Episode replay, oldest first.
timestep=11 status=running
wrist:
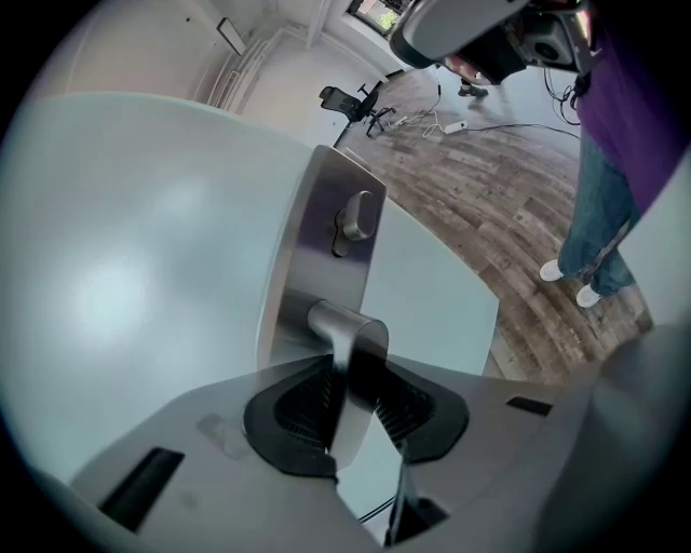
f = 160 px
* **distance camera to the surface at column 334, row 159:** 11 centimeters
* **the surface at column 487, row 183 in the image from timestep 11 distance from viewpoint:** 81 centimeters
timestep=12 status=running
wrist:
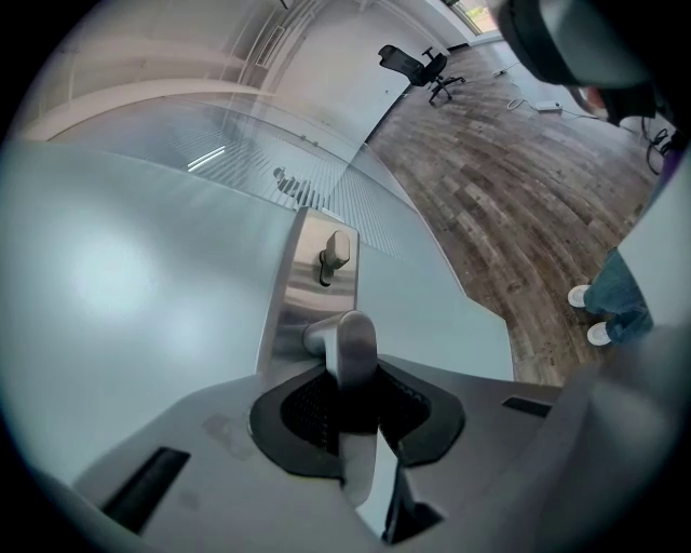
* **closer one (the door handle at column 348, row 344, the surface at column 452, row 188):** the door handle at column 348, row 344
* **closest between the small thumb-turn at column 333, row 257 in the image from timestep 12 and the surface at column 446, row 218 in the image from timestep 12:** the small thumb-turn at column 333, row 257 in the image from timestep 12
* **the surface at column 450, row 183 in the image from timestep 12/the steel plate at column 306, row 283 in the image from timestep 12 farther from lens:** the surface at column 450, row 183 in the image from timestep 12
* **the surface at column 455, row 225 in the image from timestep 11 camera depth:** 98 centimeters
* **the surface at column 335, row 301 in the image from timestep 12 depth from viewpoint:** 13 centimeters
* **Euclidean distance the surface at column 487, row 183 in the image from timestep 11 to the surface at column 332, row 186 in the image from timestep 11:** 130 centimeters
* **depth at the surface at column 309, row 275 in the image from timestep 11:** 11 centimeters
